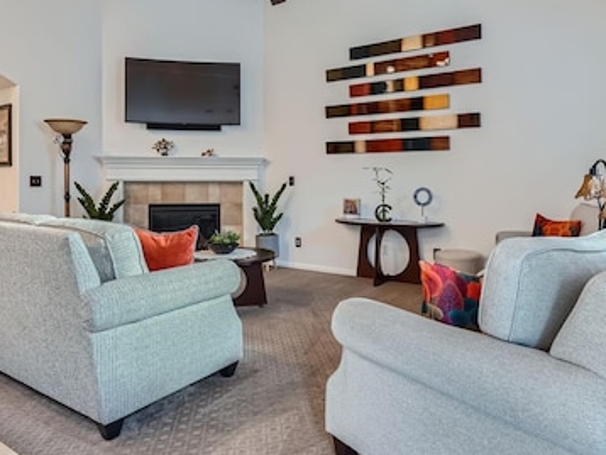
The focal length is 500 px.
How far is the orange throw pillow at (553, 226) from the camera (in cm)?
381.6
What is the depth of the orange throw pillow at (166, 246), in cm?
257.4
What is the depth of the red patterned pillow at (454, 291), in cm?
162.7
